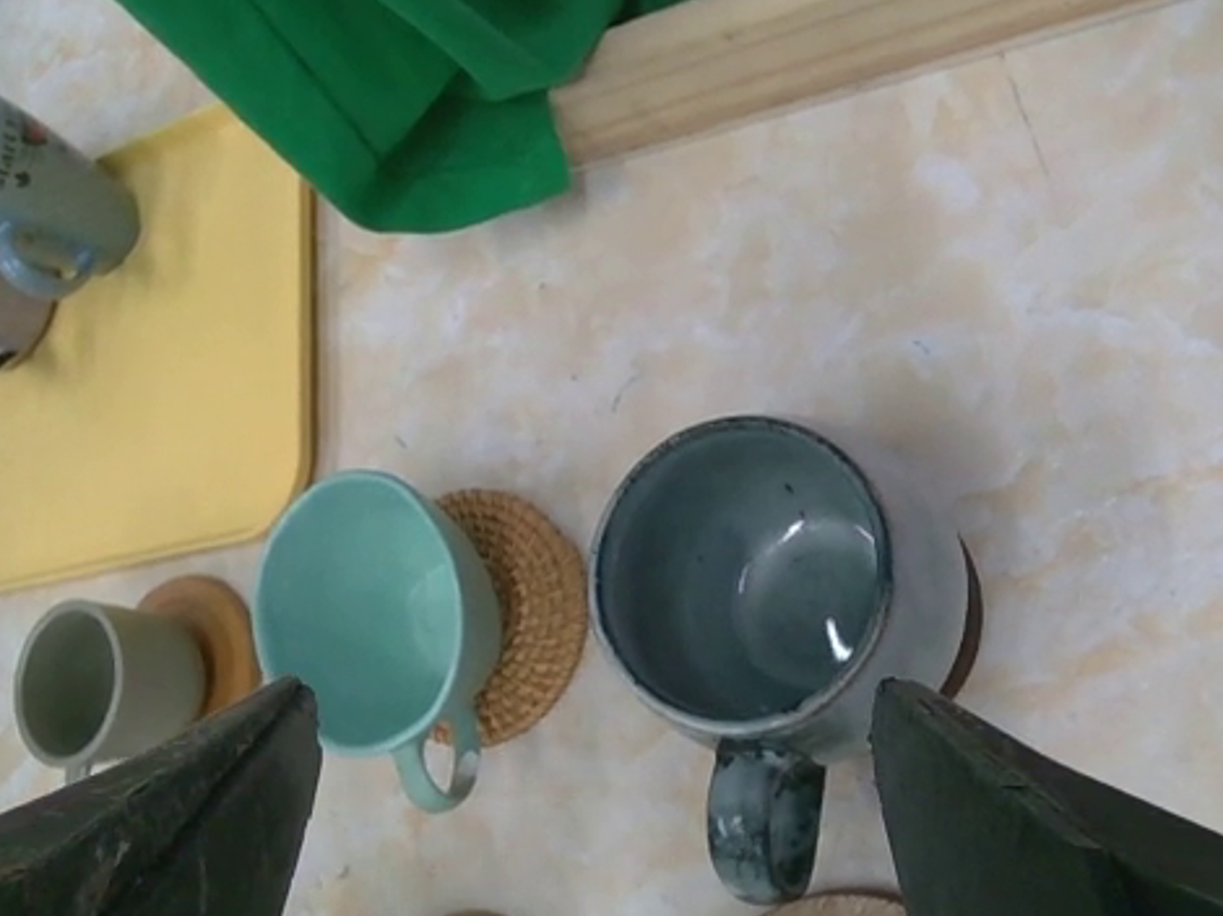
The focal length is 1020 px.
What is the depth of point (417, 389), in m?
0.425
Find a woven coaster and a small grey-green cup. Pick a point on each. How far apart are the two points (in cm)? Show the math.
Woven coaster: pixel (534, 565), depth ≈ 37.9 cm
Small grey-green cup: pixel (141, 701), depth ≈ 40.1 cm
Offset in the image plane ≈ 16.6 cm
Depth offset = 40.1 - 37.9 = 2.2 cm
Straight-line distance = √(offset in the image plane² + depth offset²) = √(16.6² + 2.2²) = 16.7 cm
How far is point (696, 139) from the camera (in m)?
0.382
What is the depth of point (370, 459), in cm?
43.1
